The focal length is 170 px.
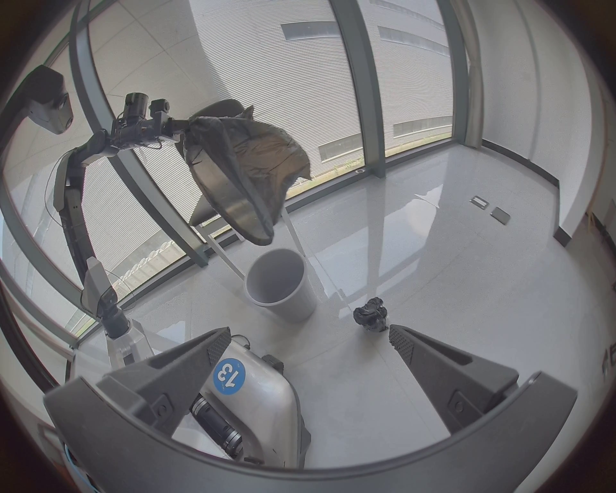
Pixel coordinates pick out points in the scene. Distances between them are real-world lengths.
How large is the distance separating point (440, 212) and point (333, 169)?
80.9 cm

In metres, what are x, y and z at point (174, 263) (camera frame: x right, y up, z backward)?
(-1.009, -0.126, -1.048)

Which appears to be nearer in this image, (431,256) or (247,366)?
(247,366)

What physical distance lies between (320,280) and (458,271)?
0.636 metres

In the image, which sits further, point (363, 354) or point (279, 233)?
point (279, 233)

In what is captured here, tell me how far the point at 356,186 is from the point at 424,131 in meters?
1.098

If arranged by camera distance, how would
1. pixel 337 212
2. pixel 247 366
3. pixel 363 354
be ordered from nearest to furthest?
pixel 247 366
pixel 363 354
pixel 337 212

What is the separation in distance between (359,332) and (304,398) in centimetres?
31.2

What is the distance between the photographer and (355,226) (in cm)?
92.7

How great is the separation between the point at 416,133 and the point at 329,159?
1.023 meters

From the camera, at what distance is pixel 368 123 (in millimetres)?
958

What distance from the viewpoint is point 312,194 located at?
116.3 cm

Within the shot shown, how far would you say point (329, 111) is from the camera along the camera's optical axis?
35.95 inches

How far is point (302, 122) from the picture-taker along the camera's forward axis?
2.965 ft

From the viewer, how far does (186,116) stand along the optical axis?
1.968ft

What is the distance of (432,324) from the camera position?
0.488 m

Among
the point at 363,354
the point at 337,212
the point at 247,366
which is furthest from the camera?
the point at 337,212

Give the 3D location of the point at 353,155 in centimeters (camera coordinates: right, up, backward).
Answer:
(35.9, 71.8, -118.3)

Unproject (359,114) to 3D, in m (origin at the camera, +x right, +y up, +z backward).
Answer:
(0.374, 0.957, -0.974)

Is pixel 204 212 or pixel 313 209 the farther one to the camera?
pixel 313 209

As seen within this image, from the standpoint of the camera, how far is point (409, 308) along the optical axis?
556 millimetres

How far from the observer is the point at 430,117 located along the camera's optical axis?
116.9 cm

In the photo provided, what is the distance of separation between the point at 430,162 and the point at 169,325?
238.7 cm
